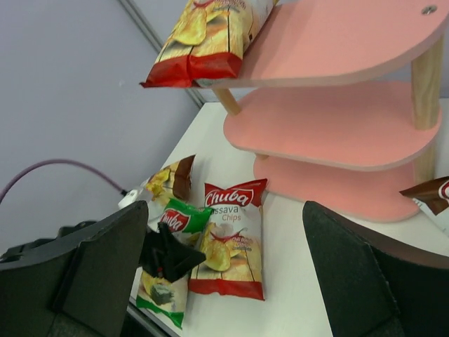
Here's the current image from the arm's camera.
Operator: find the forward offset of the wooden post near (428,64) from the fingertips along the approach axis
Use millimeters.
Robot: Approximately 206 mm.
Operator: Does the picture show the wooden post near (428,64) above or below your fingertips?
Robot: Above.
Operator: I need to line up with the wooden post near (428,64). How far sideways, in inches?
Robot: 9.0 in right.
